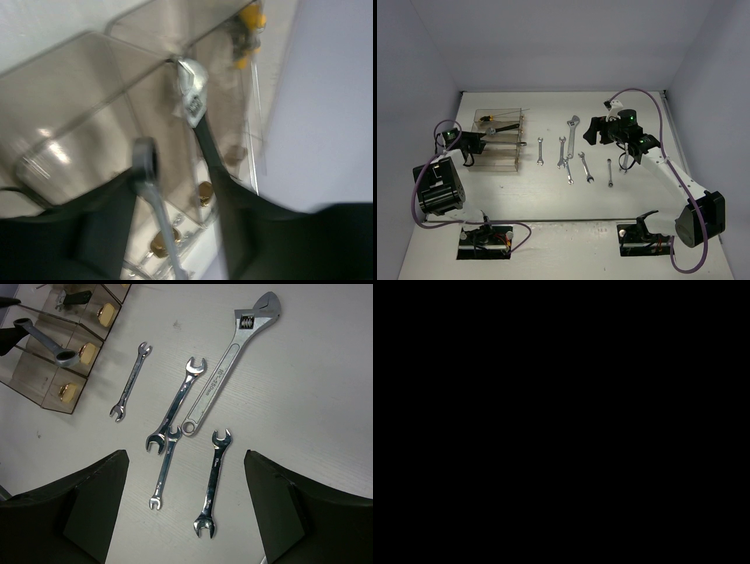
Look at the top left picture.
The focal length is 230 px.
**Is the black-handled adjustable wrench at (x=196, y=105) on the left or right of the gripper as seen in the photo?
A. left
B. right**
B

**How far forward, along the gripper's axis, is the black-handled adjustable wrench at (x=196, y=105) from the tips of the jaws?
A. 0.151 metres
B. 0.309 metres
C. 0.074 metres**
C

